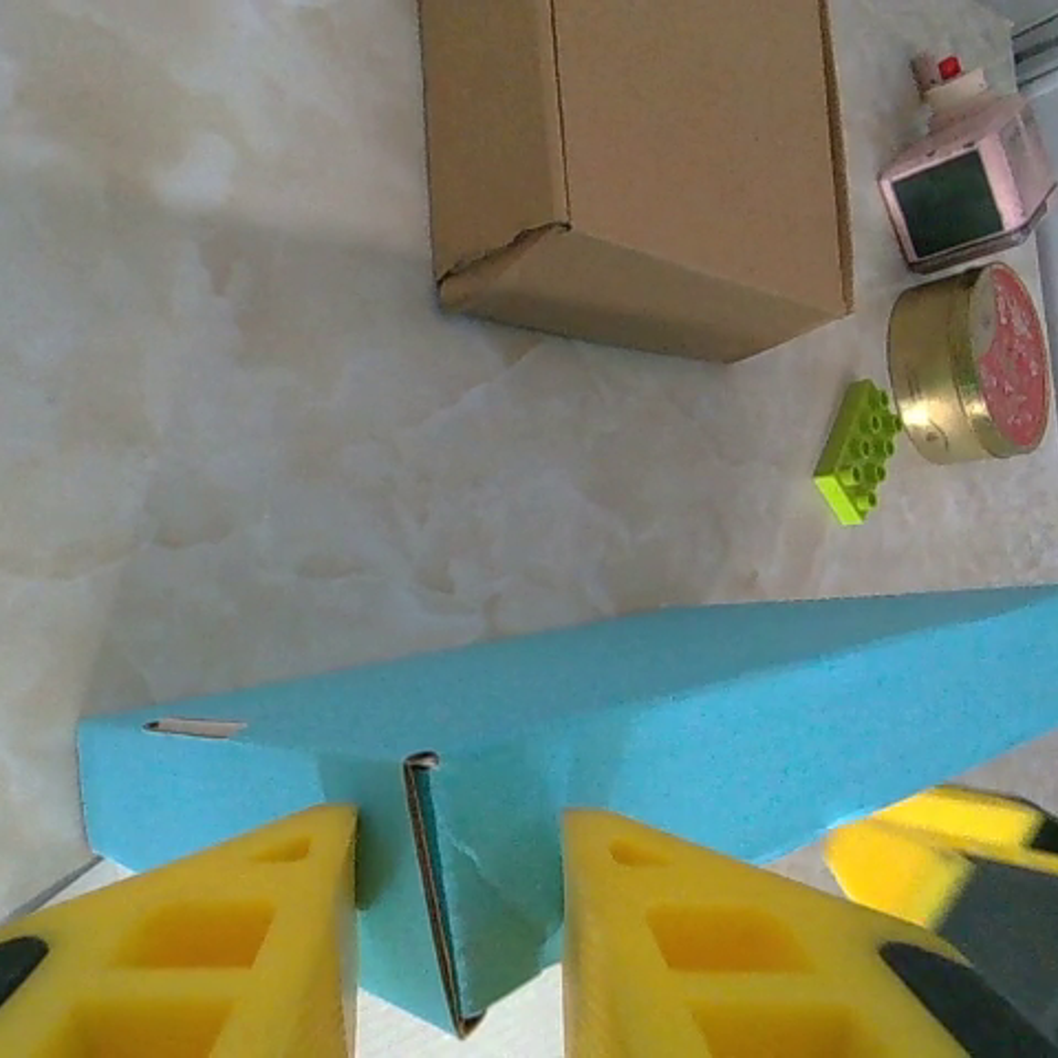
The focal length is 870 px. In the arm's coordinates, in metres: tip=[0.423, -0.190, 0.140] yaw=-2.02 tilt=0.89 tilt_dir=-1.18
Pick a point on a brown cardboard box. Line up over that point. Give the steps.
Brown cardboard box: pixel (644, 166)
Spot straight below the gripper: (460, 852)
Error right in the picture ≈ 0.117 m
Error up in the picture ≈ 0.158 m
Picture right, in the arm's axes = (cos(yaw), sin(yaw)) = (cos(-2.02), sin(-2.02)) = (-0.434, -0.901)
Picture up, in the arm's axes = (-sin(yaw), cos(yaw)) = (0.901, -0.434)
Move = error right × picture right + error up × picture up = 0.117 × (-0.434, -0.901) + 0.158 × (0.901, -0.434) = (0.092, -0.174) m
New position = tip + move = (0.423, -0.190) + (0.092, -0.174) = (0.515, -0.364) m
Distance to move = √(0.092² + (-0.174)²) = 0.197 m
Lined up already (within 0.02 m)? 0.197 ≥ 0.02, so no
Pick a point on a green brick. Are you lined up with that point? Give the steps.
Green brick: pixel (858, 448)
Spot straight below the gripper: (460, 852)
Error right in the picture ≈ 0.312 m
Error up in the picture ≈ 0.120 m
Picture right, in the arm's axes = (cos(yaw), sin(yaw)) = (cos(-2.02), sin(-2.02)) = (-0.434, -0.901)
Picture up, in the arm's axes = (-sin(yaw), cos(yaw)) = (0.901, -0.434)
Move = error right × picture right + error up × picture up = 0.312 × (-0.434, -0.901) + 0.120 × (0.901, -0.434) = (-0.027, -0.333) m
New position = tip + move = (0.423, -0.190) + (-0.027, -0.333) = (0.396, -0.523) m
Distance to move = √((-0.027)² + (-0.333)²) = 0.334 m
Lined up (within 0.02 m)? 0.334 ≥ 0.02, so no
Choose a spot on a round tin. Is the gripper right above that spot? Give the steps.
Round tin: pixel (968, 364)
Spot straight below the gripper: (460, 852)
Error right in the picture ≈ 0.370 m
Error up in the picture ≈ 0.166 m
Picture right, in the arm's axes = (cos(yaw), sin(yaw)) = (cos(-2.02), sin(-2.02)) = (-0.434, -0.901)
Picture up, in the arm's axes = (-sin(yaw), cos(yaw)) = (0.901, -0.434)
Move = error right × picture right + error up × picture up = 0.370 × (-0.434, -0.901) + 0.166 × (0.901, -0.434) = (-0.011, -0.405) m
New position = tip + move = (0.423, -0.190) + (-0.011, -0.405) = (0.412, -0.595) m
Distance to move = √((-0.011)² + (-0.405)²) = 0.405 m
Lined up (within 0.02 m)? 0.405 ≥ 0.02, so no
